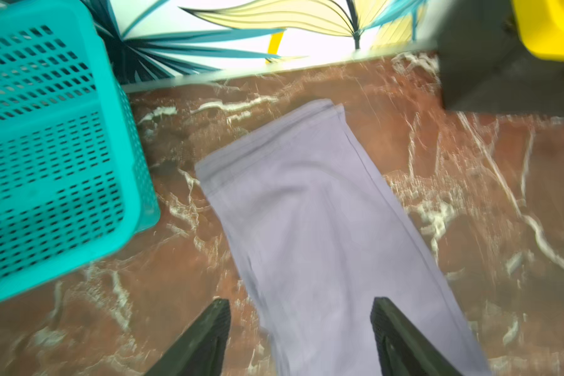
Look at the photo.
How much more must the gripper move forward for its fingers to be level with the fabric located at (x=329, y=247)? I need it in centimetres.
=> 15.9 cm
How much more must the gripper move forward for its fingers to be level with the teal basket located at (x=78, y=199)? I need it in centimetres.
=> 18.5 cm
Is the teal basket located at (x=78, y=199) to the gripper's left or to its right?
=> left
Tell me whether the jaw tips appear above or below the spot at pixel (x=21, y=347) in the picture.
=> above
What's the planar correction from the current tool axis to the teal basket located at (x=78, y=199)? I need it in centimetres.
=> left: 30.0 cm and down: 5.5 cm
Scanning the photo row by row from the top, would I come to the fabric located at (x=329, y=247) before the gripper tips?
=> yes
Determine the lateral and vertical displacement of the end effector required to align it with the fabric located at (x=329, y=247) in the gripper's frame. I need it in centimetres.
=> right: 4.0 cm and down: 11.2 cm
